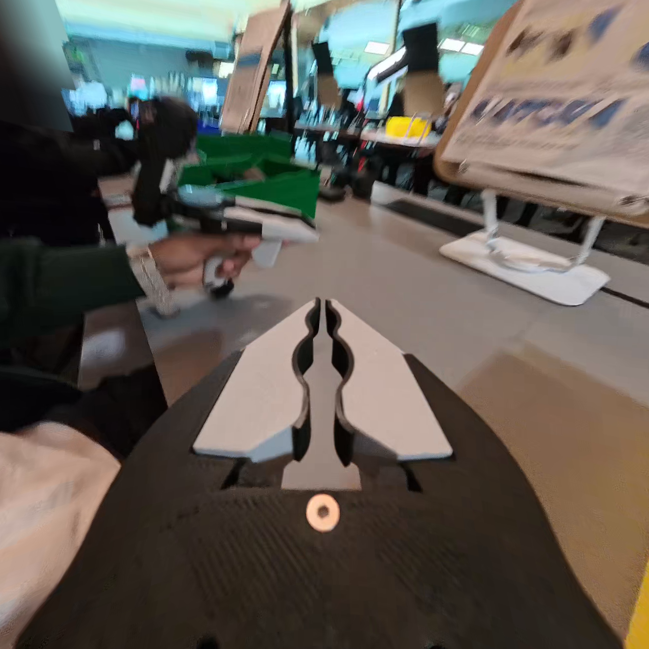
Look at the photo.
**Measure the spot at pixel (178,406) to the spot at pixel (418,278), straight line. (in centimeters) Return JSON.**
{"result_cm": 41.6}

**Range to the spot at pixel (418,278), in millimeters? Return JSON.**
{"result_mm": 432}

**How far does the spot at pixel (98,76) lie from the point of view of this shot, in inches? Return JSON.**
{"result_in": 177.9}

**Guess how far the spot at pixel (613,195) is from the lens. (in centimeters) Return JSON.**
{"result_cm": 29.1}

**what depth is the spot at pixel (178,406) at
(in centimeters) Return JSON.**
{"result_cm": 7.4}

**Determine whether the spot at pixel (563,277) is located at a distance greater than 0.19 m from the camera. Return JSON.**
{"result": true}

